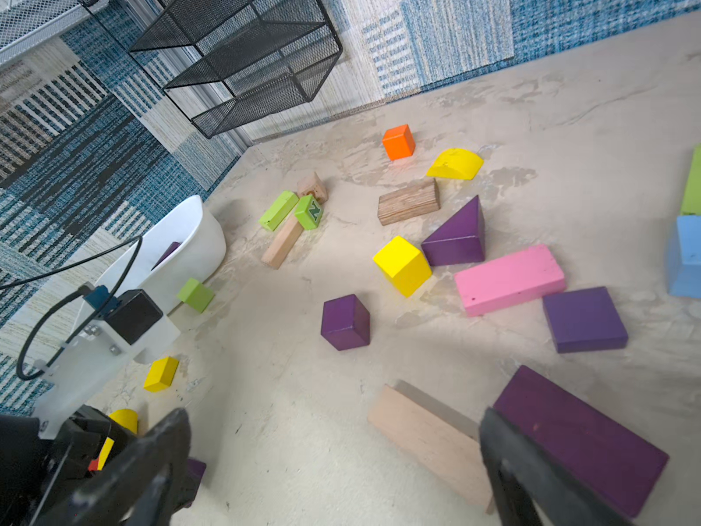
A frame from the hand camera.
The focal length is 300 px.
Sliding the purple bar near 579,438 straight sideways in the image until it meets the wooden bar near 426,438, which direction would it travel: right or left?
left
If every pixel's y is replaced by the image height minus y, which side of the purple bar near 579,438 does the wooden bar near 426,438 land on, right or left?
left
